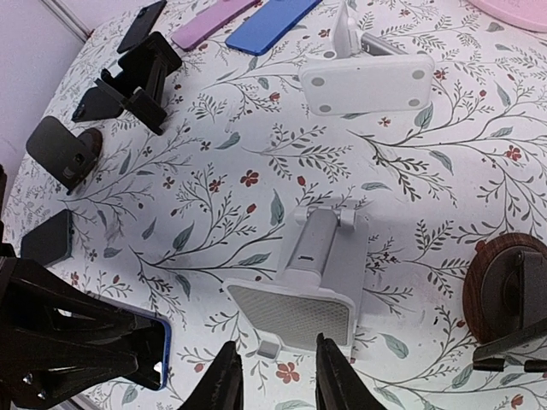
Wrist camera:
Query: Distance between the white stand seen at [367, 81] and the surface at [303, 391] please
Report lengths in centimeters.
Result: 24.4
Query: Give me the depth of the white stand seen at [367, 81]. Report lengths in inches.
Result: 8.2
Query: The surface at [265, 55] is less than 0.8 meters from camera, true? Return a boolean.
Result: true
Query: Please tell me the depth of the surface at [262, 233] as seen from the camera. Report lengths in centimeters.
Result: 24.1
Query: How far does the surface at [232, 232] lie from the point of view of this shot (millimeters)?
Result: 250
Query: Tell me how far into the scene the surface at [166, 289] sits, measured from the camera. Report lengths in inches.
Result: 9.9
